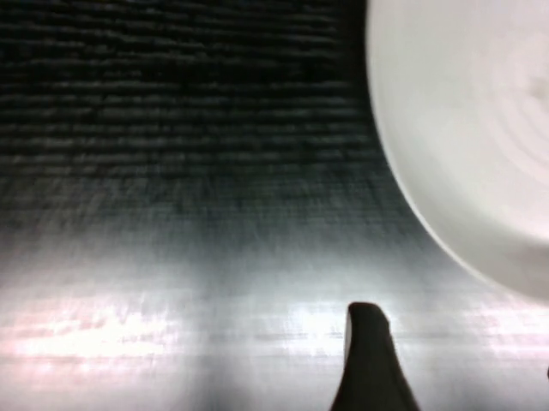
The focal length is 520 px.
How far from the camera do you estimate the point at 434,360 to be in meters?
0.200

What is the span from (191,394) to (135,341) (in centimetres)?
3.0

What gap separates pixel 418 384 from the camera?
20.1 centimetres

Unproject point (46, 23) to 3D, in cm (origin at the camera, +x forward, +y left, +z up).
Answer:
(15.9, 6.8, 5.7)

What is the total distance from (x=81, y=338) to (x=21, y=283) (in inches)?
1.10

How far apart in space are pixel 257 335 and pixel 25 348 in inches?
3.23

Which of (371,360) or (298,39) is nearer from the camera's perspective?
(371,360)

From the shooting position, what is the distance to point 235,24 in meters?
0.163

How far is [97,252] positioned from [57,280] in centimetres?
1.7

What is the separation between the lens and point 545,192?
0.619ft

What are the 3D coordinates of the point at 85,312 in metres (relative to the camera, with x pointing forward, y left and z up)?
(0.182, 0.065, -0.035)

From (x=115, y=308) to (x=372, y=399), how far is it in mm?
129

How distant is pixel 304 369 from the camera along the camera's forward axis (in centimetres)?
19.7

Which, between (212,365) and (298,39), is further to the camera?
(212,365)

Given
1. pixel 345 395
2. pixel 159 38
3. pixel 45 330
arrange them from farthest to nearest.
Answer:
pixel 45 330 → pixel 159 38 → pixel 345 395

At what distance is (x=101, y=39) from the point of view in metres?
0.161

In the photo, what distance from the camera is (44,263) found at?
0.177 meters

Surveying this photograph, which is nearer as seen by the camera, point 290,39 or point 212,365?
point 290,39

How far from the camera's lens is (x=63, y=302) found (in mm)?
181

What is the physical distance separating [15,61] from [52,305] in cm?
8.2

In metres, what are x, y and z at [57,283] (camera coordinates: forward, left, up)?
(0.179, 0.074, -0.025)

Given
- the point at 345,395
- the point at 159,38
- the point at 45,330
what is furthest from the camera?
the point at 45,330

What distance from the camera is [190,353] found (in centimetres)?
19.0
